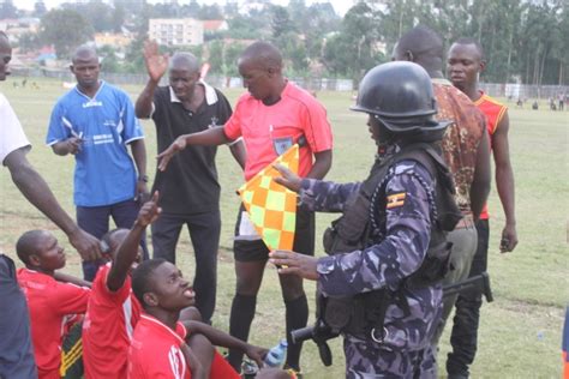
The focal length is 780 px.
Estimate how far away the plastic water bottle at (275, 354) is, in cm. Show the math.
Endpoints: (281, 339), (281, 366)
Actual span ~ 15.3 cm
Apparent span = 366 - 339 = 27 px
Depth = focal length * actual span / apparent span = 780 * 15.3 / 27 = 442.0 cm
